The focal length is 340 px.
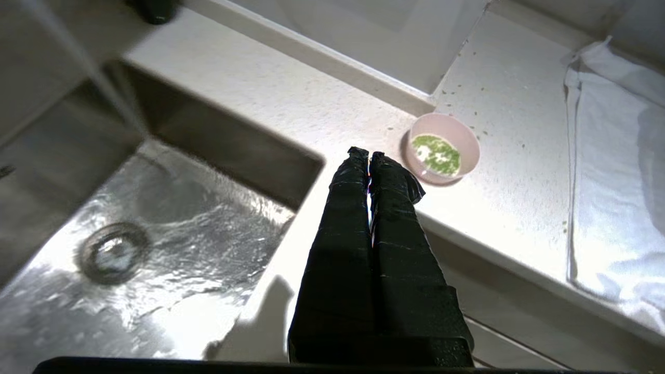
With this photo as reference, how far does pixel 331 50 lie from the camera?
0.57 metres

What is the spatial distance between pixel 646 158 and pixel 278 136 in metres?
0.71

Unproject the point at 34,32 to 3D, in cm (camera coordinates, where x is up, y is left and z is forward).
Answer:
(24.1, 45.2, 50.6)

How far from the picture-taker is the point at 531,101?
67.0 centimetres

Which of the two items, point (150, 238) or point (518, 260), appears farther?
point (150, 238)

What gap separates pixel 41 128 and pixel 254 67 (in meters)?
0.33

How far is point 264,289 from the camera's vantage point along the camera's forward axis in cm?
42.7

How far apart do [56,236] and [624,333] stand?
97.3 centimetres

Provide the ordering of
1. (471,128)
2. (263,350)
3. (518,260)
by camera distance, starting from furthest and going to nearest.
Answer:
(471,128), (518,260), (263,350)

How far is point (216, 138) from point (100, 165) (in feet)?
0.75

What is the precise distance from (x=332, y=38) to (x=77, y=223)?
1.876ft

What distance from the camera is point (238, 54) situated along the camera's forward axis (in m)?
0.58

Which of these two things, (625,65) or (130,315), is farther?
(625,65)

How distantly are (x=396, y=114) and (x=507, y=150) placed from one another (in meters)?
0.21

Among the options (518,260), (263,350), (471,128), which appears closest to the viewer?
(263,350)

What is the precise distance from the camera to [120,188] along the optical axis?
26.03 inches

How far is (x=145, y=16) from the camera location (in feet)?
1.85

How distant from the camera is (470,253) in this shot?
1.775 ft

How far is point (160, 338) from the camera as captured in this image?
577 millimetres

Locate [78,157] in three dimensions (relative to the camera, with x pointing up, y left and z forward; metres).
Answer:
(0.060, 0.438, 0.574)

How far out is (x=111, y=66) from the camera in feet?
1.75

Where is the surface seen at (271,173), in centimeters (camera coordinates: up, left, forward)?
(3.5, 11.6, 63.6)
